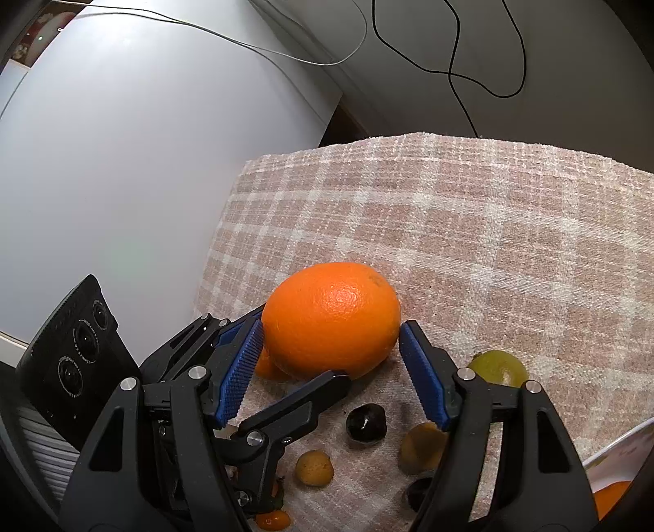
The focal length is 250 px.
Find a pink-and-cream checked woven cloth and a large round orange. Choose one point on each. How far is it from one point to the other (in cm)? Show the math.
Pink-and-cream checked woven cloth: pixel (491, 229), depth ≈ 12.1 cm
Large round orange: pixel (331, 319), depth ≈ 10.5 cm
Offset in the image plane ≈ 10.0 cm
Depth offset = 12.1 - 10.5 = 1.6 cm
Straight-line distance = √(offset in the image plane² + depth offset²) = √(10.0² + 1.6²) = 10.1 cm
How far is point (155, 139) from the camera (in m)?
0.237
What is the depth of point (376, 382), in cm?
13.5
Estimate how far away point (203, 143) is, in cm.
29.0
